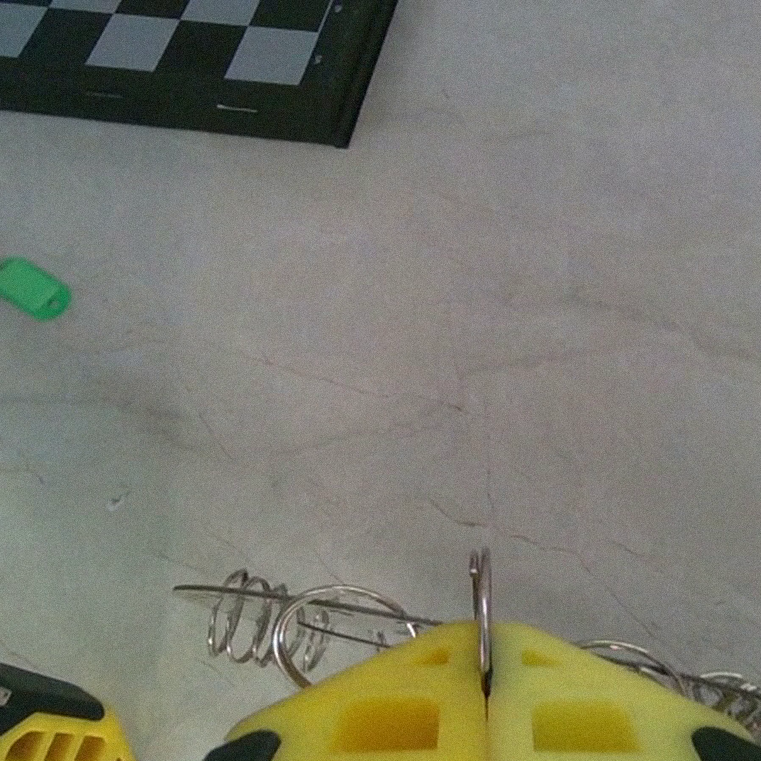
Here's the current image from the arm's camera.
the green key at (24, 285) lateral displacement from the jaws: 23 cm to the left
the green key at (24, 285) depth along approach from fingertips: 26 cm
